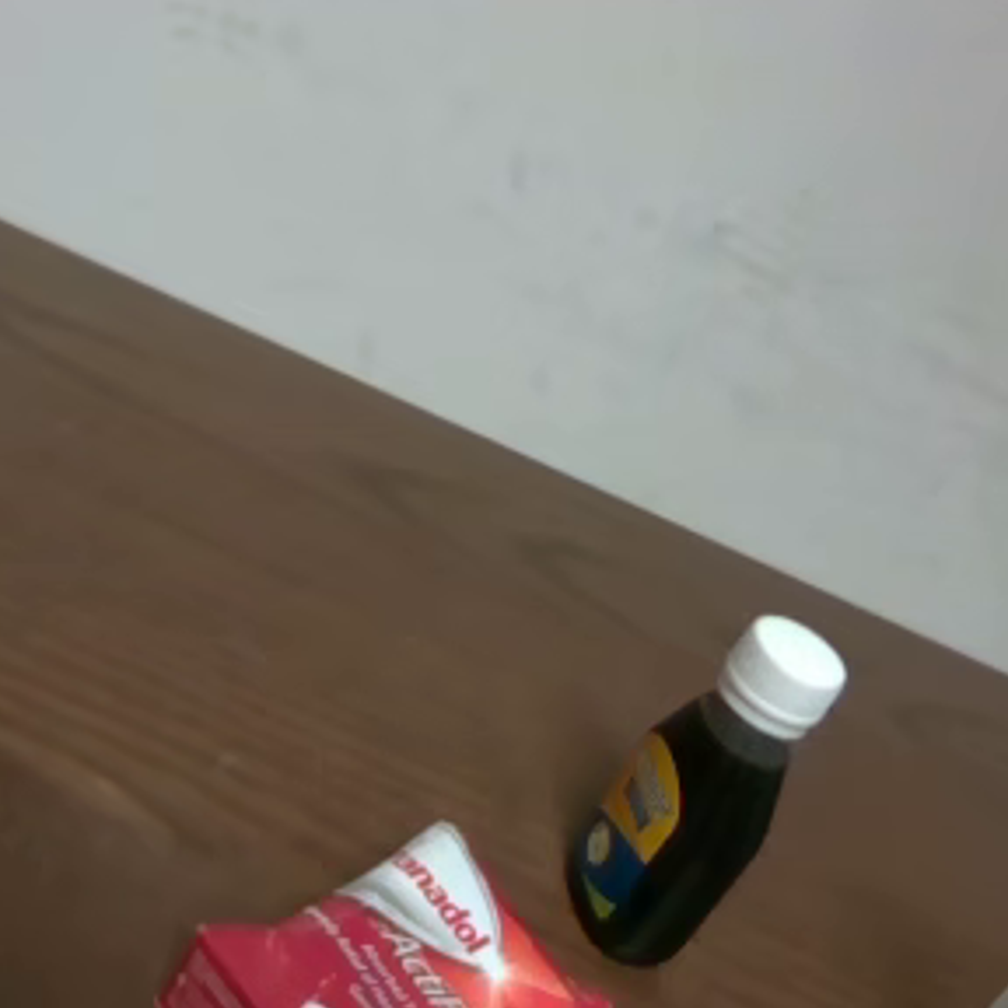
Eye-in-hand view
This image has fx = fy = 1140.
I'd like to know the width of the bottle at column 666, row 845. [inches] approximately 1.7in
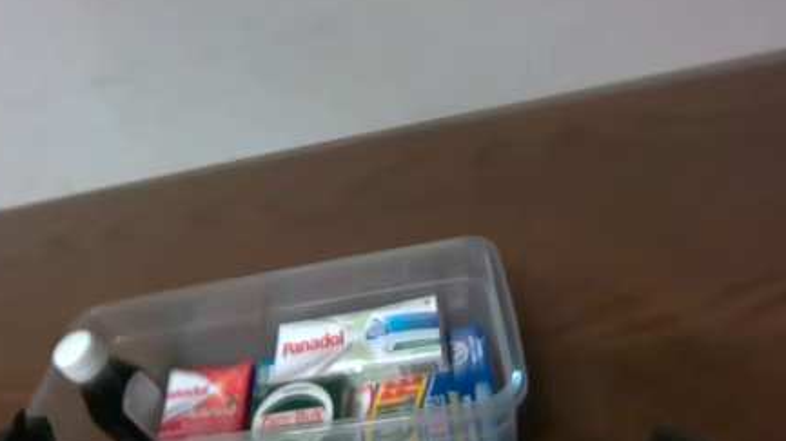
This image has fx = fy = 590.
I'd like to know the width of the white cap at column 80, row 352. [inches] approximately 1.3in
